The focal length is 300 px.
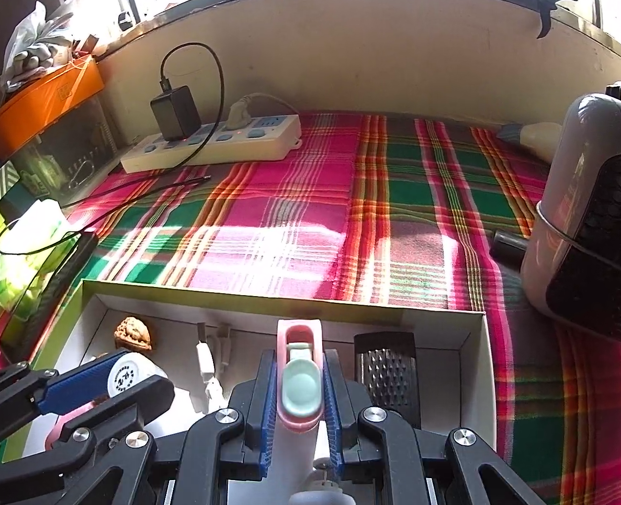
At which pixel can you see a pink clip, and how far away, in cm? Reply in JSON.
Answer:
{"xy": [299, 380], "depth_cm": 10.0}

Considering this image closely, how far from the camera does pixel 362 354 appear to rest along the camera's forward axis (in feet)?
0.391

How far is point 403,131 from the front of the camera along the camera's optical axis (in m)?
0.328

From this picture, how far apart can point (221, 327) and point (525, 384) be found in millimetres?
172

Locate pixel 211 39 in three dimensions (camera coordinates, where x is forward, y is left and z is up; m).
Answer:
(0.331, 0.136, 0.317)

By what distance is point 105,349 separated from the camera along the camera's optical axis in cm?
15.8

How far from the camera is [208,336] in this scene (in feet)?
0.471

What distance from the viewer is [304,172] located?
0.905 feet

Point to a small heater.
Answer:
[610,241]

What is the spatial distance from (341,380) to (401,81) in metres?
0.380

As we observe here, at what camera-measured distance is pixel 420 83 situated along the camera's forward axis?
326mm

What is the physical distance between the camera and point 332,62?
0.337 meters

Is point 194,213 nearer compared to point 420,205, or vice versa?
point 420,205

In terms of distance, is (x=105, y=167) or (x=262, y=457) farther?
(x=105, y=167)

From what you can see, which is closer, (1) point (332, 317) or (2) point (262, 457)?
(2) point (262, 457)

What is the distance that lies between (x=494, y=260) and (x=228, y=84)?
0.411 meters

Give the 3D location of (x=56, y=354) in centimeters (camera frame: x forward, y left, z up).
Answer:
(13.1, 16.7, -6.2)

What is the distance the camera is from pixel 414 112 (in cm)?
36.0

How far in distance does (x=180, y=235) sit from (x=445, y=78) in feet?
1.205
